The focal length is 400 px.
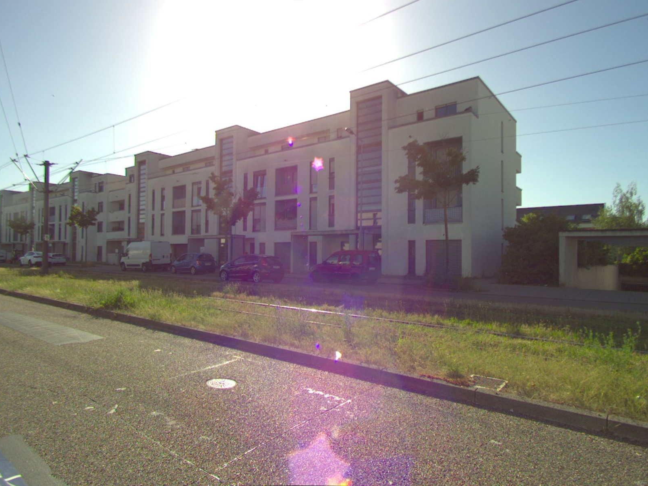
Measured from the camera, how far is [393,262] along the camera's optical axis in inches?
1083

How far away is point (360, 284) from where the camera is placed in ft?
66.3

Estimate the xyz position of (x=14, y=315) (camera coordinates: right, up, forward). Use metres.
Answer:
(-6.98, -1.59, 8.72)

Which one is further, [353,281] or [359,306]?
[353,281]

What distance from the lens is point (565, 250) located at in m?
19.5

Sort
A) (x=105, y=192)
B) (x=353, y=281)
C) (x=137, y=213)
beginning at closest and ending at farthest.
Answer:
1. (x=353, y=281)
2. (x=137, y=213)
3. (x=105, y=192)

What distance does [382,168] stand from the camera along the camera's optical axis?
2804cm

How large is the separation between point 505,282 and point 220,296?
15.0 m

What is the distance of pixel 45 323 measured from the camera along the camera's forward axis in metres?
7.68

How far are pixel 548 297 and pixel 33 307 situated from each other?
1712 cm

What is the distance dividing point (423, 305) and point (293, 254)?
1732cm

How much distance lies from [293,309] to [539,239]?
16.7 m

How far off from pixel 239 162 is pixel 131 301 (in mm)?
29420

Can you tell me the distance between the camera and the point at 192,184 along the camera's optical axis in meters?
41.3

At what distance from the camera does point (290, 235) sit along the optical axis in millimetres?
33033

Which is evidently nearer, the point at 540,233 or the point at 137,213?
the point at 540,233

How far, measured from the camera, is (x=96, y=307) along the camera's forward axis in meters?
9.06

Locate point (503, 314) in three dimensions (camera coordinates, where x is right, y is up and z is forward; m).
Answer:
(4.52, -1.75, 10.51)

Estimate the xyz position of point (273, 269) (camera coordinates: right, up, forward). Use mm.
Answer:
(-2414, -1241, 19279)

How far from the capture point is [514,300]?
13925 mm

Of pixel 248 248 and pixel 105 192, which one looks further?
pixel 105 192

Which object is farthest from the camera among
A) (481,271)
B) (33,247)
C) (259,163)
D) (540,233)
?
(33,247)

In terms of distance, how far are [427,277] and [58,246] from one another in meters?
53.6
